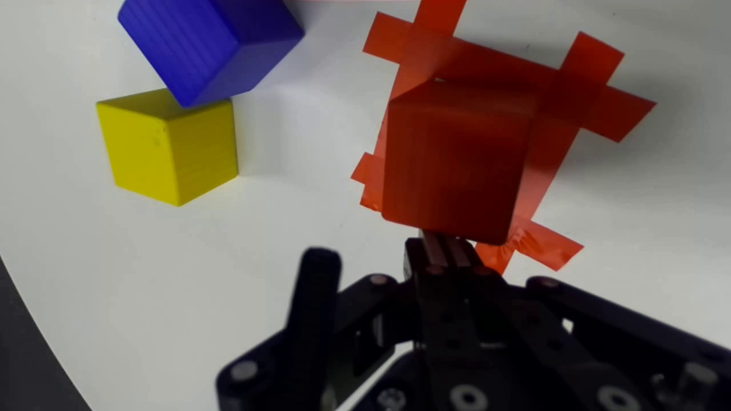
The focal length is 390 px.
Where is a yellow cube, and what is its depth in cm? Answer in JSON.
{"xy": [171, 141], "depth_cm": 19.5}
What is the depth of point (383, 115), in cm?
19.5
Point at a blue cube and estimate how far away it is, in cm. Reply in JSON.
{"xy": [214, 43], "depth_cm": 15.8}
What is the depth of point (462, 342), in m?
0.09
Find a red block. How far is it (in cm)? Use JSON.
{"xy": [458, 124], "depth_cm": 13.4}
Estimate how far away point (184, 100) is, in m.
0.18
